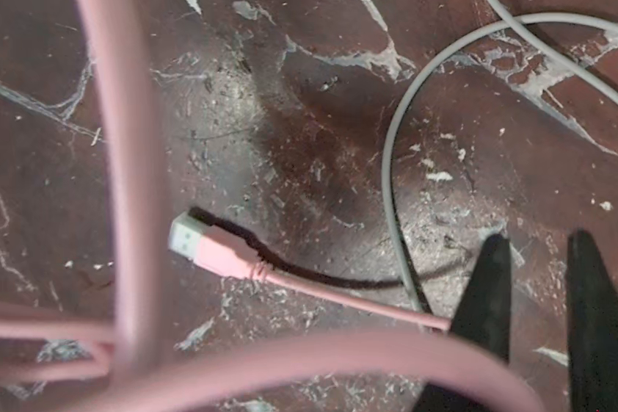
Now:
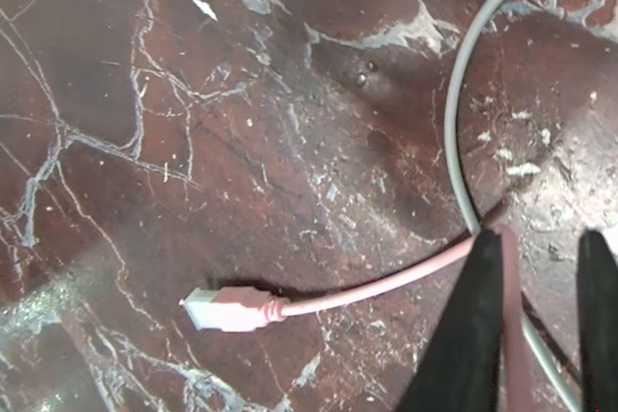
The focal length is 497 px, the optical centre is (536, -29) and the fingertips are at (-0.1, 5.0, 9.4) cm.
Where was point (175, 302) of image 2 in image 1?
[61, 263]
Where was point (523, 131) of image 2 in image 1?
[446, 148]
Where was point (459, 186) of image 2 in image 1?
[386, 183]
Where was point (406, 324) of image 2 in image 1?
[308, 293]
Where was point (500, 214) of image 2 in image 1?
[412, 207]
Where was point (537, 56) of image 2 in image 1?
[469, 96]
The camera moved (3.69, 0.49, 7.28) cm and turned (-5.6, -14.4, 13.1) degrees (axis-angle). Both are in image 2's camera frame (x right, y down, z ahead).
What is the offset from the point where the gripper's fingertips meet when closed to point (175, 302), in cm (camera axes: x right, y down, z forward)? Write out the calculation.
Same point in image 1: (61, 263)
Lens distortion: small
Without the rotation = (61, 263) rotated by (5.6, 14.4, -13.1) degrees = (326, 229)
Shift in x = 326 - 175 = 151 px
Pixels from centre = 326 - 536 = -210 px
Depth = (focal length * move right - pixels from centre * move ahead) / shift = (497 * 3.69 - (-210) * 7.28) / 151 = (1833.93 - (-1528.8)) / 151 = 3362.73 / 151 = 22.3 cm
Right of the camera ≈ -16.2 cm
Down from the camera ≈ 14.0 cm
From the fingertips = (right, down, depth) - fingertips = (-16.2, 14.0, 22.3) - (-0.1, 5.0, 9.4) = (-16.1, 9.0, 12.9) cm
Between the fingers? no
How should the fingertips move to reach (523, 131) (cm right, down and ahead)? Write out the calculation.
Same point in image 1: (446, 148)
Lens distortion: small
Without the rotation = (446, 148) rotated by (5.6, 14.4, -13.1) degrees = (607, 96)
Shift in x = 607 - 523 = 84 px
Pixels from centre = 607 - 536 = 71 px
Depth = (focal length * move right - pixels from centre * move ahead) / shift = (497 * 3.69 - 71 * 7.28) / 84 = (1833.93 - 516.88) / 84 = 1317.05 / 84 = 15.7 cm
Right of the camera ≈ -0.4 cm
Down from the camera ≈ 4.7 cm
From the fingertips = (right, down, depth) - fingertips = (-0.4, 4.7, 15.7) - (-0.1, 5.0, 9.4) = (-0.3, -0.3, 6.3) cm
Between the fingers? no
